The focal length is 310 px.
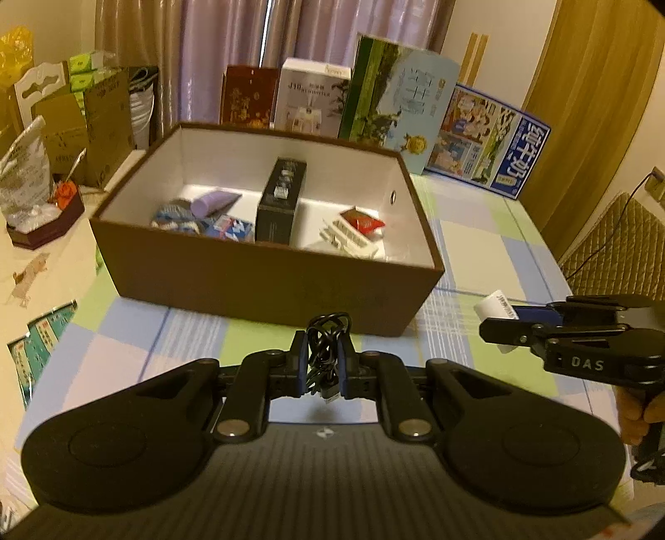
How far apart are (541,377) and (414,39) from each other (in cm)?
147.5

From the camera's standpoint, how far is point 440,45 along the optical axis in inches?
44.89

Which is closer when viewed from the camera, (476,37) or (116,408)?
(116,408)

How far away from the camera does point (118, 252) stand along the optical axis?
0.841 ft

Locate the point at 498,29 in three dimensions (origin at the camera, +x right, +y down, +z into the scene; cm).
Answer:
(56.4, -76.0, 67.2)

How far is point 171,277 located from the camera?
280 millimetres

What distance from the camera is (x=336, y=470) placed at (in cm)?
4.8

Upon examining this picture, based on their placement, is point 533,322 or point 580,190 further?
point 580,190

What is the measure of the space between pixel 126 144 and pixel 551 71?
1.575 m

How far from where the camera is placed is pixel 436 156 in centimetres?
66.0

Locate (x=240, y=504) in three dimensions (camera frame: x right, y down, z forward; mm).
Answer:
(-14, 40, 38)

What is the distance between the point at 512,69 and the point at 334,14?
0.874 m

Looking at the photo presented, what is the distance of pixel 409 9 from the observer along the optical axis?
105.0 centimetres

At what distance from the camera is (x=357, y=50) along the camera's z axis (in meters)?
0.474

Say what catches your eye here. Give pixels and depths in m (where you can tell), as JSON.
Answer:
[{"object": "brown open box", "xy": [266, 282], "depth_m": 0.281}, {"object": "black carton", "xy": [280, 203], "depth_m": 0.355}, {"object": "checked tablecloth", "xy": [469, 233], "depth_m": 0.539}, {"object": "coiled black cable", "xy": [327, 338]}, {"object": "purple tube", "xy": [215, 201], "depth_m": 0.406}, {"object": "chair", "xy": [623, 236]}]

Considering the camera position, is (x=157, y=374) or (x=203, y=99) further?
(x=203, y=99)

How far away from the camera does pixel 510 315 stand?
19.9cm

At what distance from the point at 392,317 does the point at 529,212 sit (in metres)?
0.819
